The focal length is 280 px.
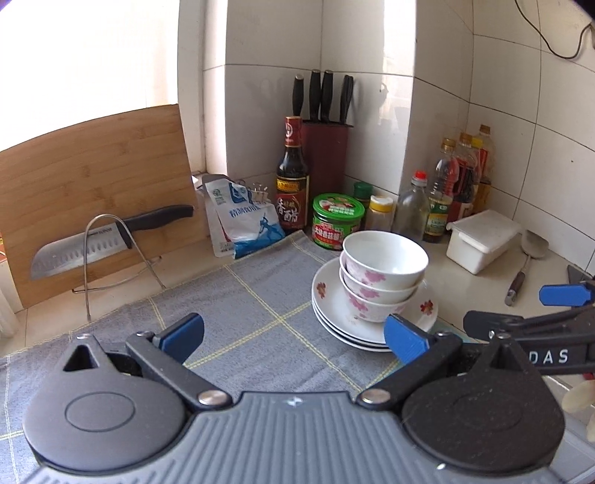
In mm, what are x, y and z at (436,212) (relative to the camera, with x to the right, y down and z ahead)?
(307, -80, 542)

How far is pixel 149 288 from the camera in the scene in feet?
1.366

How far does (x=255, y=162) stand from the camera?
0.580 meters

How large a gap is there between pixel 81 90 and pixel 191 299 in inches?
19.91

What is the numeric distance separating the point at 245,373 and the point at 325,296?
0.154 m

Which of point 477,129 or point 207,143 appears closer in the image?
point 207,143

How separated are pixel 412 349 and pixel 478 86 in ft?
3.011

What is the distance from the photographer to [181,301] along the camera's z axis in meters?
0.400

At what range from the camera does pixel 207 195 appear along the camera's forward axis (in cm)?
49.5

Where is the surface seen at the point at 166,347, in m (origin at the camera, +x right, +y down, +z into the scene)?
(-0.051, 0.039, 0.098)

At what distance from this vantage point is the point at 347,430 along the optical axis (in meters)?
0.046

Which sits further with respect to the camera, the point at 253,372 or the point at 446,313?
the point at 446,313

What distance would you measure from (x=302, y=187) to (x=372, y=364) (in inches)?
13.76

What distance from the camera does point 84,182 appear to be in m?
0.324

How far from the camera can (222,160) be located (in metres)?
0.544

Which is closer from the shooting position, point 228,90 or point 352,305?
point 352,305

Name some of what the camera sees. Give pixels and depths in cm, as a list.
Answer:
- grey checked cloth (242, 298): 41.6 cm
- salt bag (245, 223): 50.4 cm
- rack (97, 245): 34.0 cm

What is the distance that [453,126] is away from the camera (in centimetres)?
61.4
